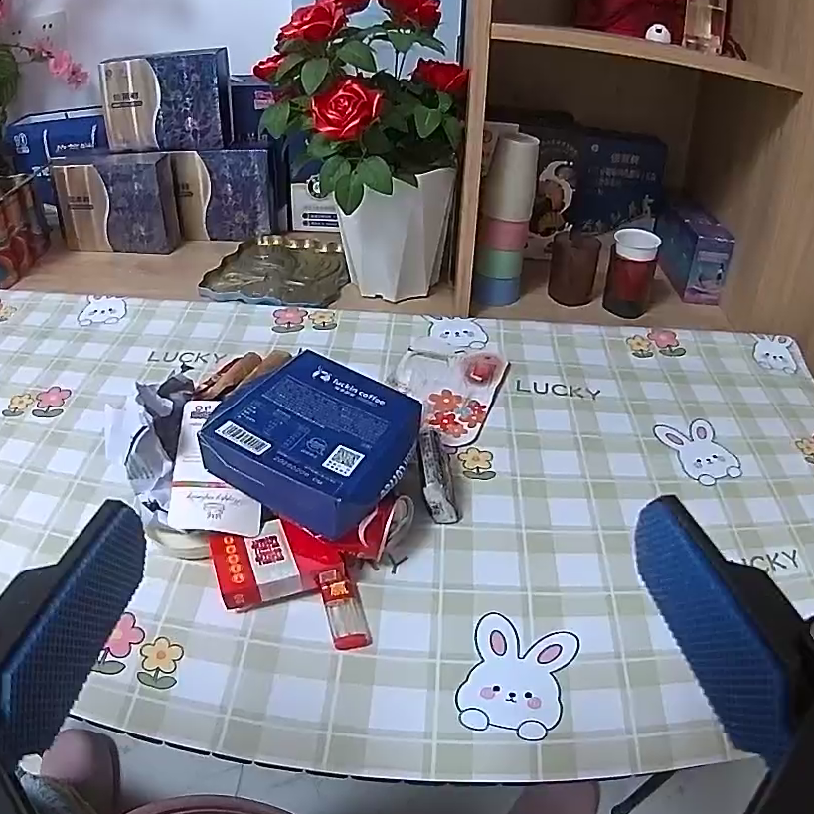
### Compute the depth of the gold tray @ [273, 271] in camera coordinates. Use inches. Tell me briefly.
The gold tray @ [273, 271] has a depth from the camera of 36 in.

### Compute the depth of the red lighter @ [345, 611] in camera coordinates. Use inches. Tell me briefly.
The red lighter @ [345, 611] has a depth from the camera of 16 in.

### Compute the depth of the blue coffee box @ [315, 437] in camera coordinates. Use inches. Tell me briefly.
The blue coffee box @ [315, 437] has a depth from the camera of 17 in.

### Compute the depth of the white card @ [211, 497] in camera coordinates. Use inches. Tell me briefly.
The white card @ [211, 497] has a depth from the camera of 17 in.

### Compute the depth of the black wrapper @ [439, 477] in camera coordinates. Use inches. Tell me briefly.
The black wrapper @ [439, 477] has a depth from the camera of 18 in.

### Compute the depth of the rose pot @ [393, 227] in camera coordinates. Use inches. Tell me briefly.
The rose pot @ [393, 227] has a depth from the camera of 30 in.

